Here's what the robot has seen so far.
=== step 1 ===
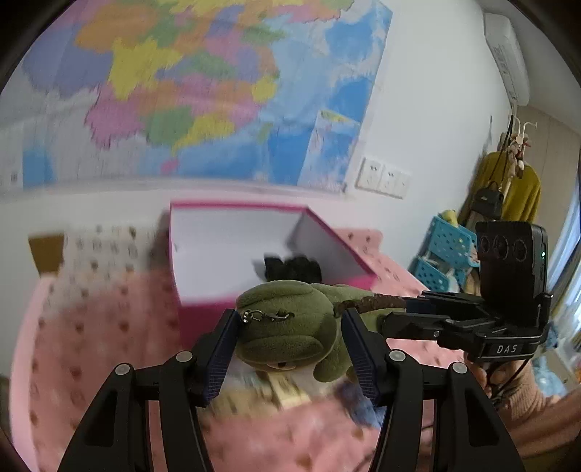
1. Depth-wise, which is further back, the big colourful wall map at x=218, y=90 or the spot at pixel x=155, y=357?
the big colourful wall map at x=218, y=90
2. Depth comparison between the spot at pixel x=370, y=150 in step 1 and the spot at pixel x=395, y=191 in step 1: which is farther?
the spot at pixel x=395, y=191 in step 1
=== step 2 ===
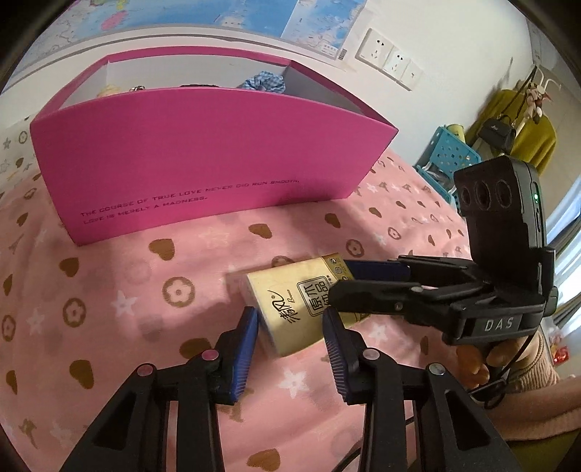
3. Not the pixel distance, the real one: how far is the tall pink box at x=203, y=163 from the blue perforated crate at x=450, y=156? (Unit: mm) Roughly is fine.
about 931 mm
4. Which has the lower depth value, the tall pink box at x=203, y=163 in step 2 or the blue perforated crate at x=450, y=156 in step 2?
the tall pink box
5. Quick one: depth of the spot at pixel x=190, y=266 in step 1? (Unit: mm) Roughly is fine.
about 381 mm
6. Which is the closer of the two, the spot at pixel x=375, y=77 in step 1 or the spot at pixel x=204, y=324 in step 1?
the spot at pixel x=204, y=324 in step 1
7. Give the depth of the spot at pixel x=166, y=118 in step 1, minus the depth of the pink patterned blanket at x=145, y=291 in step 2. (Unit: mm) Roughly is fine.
164 mm
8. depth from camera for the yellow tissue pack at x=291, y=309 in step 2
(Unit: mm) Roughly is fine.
about 122 mm
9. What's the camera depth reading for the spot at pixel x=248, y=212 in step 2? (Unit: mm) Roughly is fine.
about 188 mm
